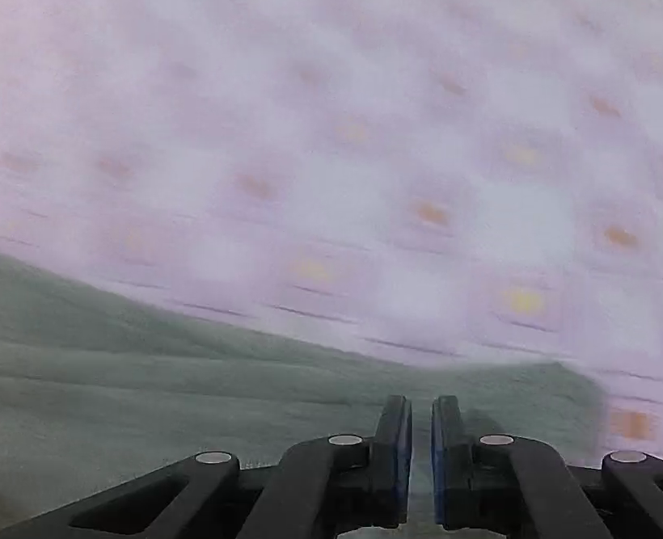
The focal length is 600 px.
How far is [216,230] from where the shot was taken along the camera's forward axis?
10.00 inches

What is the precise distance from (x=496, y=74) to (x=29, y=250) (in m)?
0.248

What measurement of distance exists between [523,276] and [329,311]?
0.073 meters

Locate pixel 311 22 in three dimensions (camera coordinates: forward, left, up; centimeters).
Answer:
(34.2, 1.5, 15.0)

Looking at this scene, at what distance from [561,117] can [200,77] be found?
0.197 meters

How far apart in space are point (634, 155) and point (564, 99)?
0.049 m

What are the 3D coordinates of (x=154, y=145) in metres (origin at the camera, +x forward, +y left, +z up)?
(0.294, 0.093, 0.063)

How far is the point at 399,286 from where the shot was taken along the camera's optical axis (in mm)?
220

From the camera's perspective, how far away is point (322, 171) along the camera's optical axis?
0.264 meters

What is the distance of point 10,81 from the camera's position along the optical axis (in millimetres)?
334

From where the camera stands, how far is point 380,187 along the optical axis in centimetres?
25.2

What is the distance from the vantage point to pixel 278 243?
9.56 inches

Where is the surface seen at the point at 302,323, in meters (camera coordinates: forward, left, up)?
(0.217, 0.011, -0.020)

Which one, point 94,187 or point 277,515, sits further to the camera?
point 94,187

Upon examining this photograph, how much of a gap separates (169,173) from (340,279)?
4.37 inches

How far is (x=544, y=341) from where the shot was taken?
0.641ft

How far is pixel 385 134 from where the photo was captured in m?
0.272

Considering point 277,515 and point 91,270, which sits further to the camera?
point 91,270

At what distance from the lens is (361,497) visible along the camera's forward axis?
89 mm

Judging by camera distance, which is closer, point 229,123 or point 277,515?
point 277,515

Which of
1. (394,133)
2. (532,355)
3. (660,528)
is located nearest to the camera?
(660,528)

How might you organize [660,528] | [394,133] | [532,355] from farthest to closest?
[394,133] → [532,355] → [660,528]

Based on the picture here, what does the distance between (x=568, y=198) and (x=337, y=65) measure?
0.149 meters
